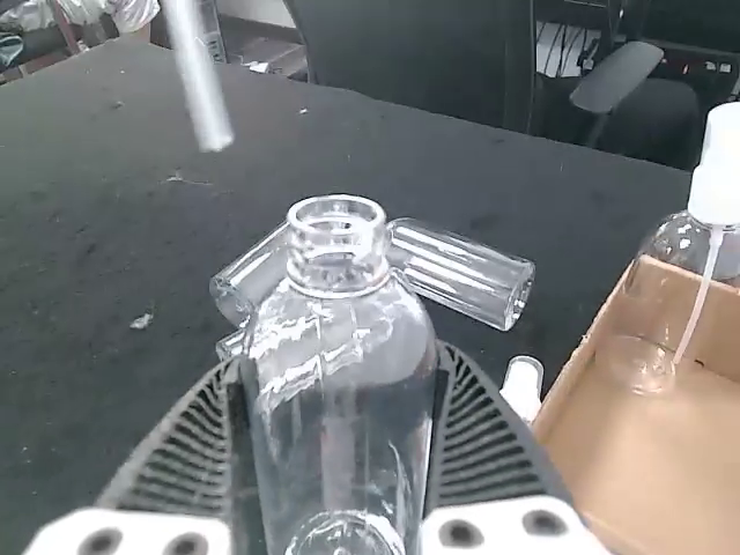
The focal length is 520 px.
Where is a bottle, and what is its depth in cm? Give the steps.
Pixel: (340, 347)
Edge pixels: (243, 375), (434, 375)
Apparent size = 434 - 243 = 191 px
True size ≈ 4.0 cm
Depth = focal length × true size / apparent size = 520 × 4.0 / 191 = 10.9 cm
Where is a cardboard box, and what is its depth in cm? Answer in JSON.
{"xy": [649, 465], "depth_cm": 22.7}
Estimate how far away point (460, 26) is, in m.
0.632
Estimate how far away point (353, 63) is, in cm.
71.5
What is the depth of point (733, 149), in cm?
18.4
